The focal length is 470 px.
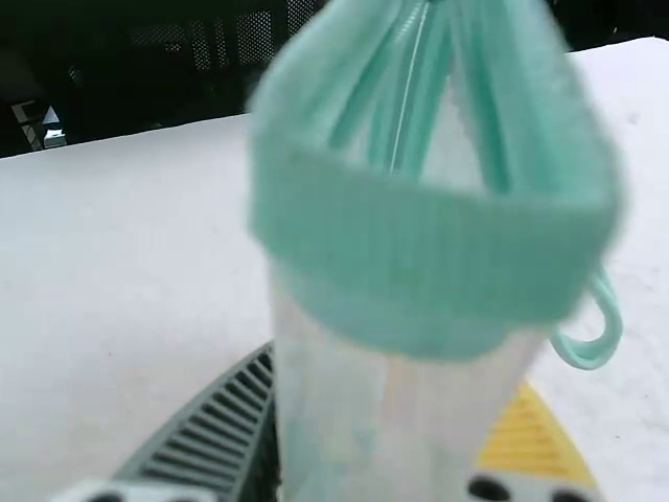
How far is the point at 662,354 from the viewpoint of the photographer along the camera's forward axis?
0.906 ft

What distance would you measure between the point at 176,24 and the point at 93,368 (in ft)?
1.293

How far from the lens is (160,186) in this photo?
392mm

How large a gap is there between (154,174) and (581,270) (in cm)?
35.6

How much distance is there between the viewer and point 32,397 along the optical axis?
0.850 feet

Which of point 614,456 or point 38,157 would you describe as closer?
point 614,456

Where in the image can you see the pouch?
(418,263)

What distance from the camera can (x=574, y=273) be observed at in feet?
1.194

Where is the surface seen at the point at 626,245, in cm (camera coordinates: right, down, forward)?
(21.5, -0.4, 34.7)

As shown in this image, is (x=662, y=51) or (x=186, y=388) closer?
(x=186, y=388)

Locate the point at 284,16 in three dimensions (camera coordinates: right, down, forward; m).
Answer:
(-0.057, -0.273, 0.553)

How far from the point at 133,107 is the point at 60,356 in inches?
15.40

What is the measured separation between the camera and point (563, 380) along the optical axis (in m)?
0.266

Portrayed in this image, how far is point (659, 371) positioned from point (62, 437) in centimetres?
32.6

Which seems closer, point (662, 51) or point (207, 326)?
point (207, 326)

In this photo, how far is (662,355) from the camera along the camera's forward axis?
0.276m

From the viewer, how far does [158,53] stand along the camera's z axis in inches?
21.02

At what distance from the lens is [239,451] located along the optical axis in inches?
4.65
